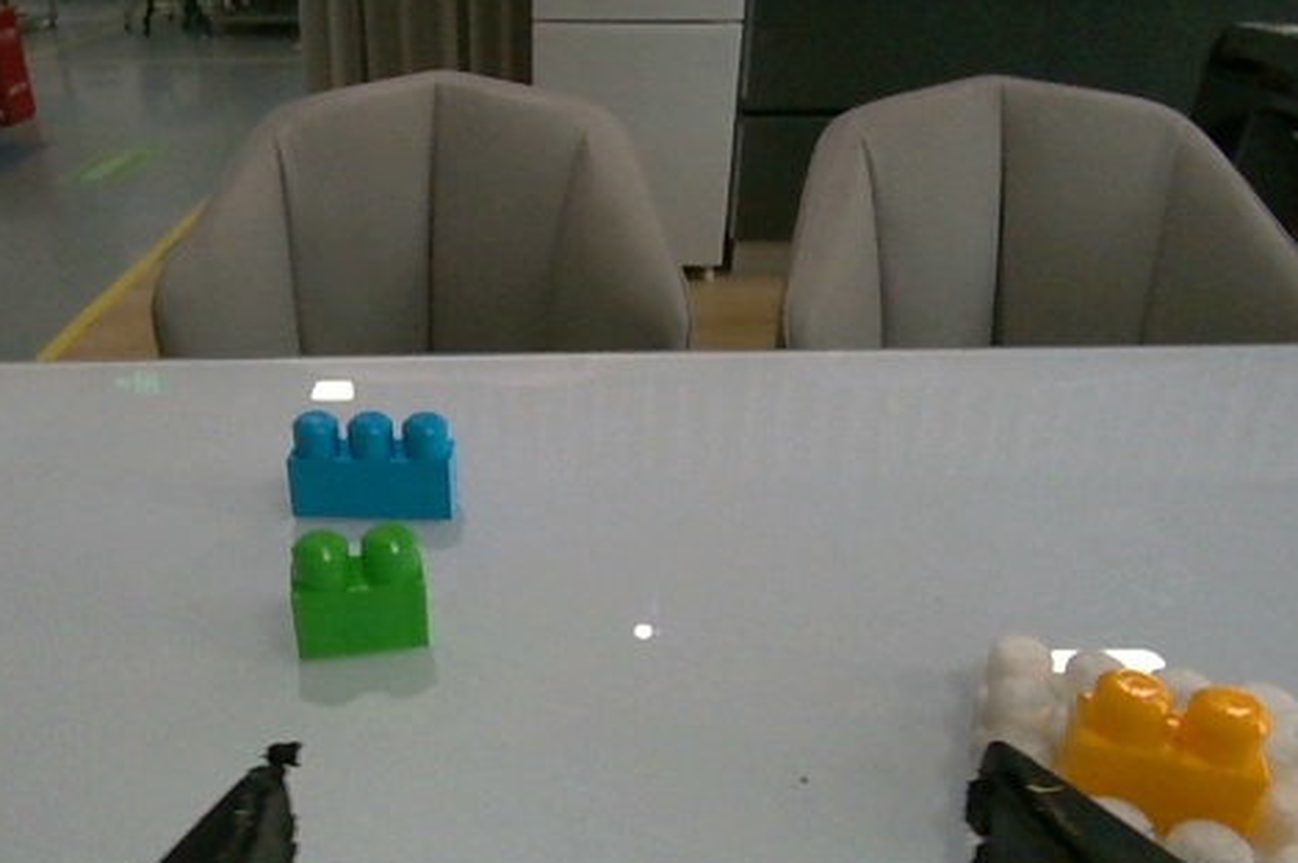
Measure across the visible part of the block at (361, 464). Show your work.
Actual size ≈ 9.5 cm
Edges: (289, 463), (455, 467)
Apparent size = sqrt((455 - 289)^2 + (467 - 463)^2) = 166 px
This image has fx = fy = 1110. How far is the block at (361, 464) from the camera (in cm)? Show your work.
Depth = focal length * actual size / apparent size = 1110 * 9.5 / 166 = 63.5 cm
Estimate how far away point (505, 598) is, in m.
0.585
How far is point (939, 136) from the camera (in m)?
1.024
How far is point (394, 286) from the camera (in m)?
1.062
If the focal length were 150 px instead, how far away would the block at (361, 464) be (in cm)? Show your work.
Depth = focal length * actual size / apparent size = 150 * 9.5 / 166 = 8.6 cm
